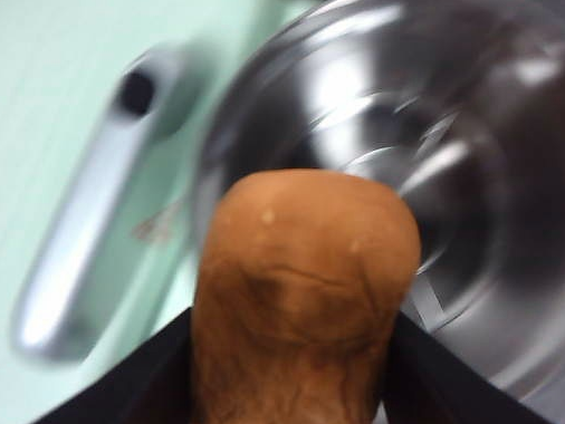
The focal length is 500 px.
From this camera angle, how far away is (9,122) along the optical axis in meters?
0.240

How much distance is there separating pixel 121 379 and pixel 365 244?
1.98 inches

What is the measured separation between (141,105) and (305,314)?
0.134m

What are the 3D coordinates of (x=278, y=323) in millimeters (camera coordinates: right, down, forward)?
(-1, 21, 95)

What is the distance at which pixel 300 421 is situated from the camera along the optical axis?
9.7cm

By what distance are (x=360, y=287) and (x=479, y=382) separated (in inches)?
1.00

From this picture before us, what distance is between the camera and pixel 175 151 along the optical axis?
0.229 meters

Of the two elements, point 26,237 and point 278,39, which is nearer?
point 278,39

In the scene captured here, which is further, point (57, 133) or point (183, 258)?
point (183, 258)

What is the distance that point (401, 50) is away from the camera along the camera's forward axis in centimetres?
18.6

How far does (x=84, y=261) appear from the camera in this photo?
20.0 cm

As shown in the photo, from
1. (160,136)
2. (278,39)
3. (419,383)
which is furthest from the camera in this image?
(160,136)

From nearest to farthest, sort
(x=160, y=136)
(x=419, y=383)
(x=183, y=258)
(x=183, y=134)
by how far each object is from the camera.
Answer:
(x=419, y=383) → (x=160, y=136) → (x=183, y=134) → (x=183, y=258)

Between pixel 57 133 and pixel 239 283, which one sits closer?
pixel 239 283

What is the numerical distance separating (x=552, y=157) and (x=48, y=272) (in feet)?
0.648

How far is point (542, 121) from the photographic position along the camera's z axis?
184 millimetres

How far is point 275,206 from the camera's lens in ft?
0.341

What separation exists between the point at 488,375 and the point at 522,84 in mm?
107

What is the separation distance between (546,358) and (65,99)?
228mm

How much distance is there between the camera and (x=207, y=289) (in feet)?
0.336

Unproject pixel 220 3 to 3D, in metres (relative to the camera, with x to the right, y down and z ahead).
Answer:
(-0.029, -0.096, 0.232)

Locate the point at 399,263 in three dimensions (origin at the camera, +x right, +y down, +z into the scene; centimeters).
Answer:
(2.3, 1.0, 10.0)

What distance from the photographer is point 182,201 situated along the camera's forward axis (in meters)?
0.238
